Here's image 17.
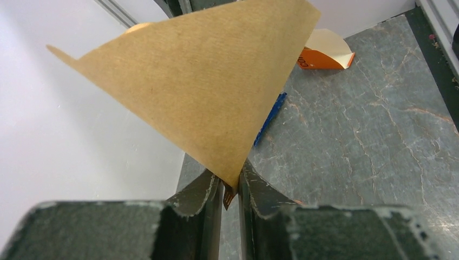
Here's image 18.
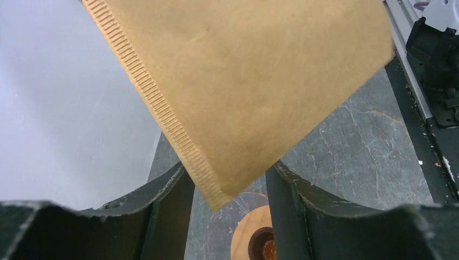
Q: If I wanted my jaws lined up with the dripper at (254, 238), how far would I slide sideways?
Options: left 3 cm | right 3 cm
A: right 3 cm
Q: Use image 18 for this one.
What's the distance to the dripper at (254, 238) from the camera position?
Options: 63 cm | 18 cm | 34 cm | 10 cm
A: 34 cm
